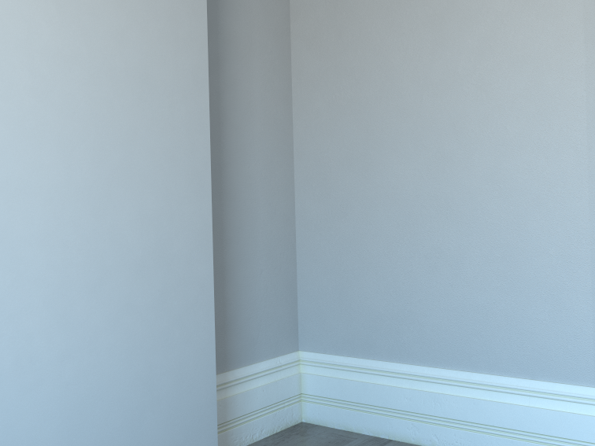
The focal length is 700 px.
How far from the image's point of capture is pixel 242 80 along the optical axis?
334 cm

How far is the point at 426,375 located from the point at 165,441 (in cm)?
125

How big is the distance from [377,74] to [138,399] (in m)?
1.86

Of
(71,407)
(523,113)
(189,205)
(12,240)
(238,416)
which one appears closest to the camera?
(12,240)

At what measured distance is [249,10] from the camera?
3.39 meters

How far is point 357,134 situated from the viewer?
11.2ft

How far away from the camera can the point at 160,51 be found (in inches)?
101

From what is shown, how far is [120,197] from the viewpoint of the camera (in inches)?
94.7

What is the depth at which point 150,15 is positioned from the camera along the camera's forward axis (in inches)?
99.3

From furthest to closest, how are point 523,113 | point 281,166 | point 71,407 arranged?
point 281,166, point 523,113, point 71,407

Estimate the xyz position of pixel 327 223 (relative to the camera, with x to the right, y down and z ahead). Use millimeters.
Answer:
(154, 3, 3546)

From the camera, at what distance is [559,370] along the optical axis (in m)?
2.88

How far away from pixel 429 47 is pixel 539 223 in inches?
37.1

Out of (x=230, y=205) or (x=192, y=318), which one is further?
(x=230, y=205)

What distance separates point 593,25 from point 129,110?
6.01 ft

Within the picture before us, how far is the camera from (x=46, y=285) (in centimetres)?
218

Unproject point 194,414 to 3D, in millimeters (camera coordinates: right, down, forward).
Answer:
(-395, 729, 2682)

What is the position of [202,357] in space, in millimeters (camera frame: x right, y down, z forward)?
(-368, 521, 2721)

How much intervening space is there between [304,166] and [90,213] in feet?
5.00

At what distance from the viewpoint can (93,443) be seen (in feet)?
7.59

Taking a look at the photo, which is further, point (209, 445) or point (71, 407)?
point (209, 445)

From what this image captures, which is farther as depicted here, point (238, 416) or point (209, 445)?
point (238, 416)

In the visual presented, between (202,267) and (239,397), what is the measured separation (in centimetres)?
82
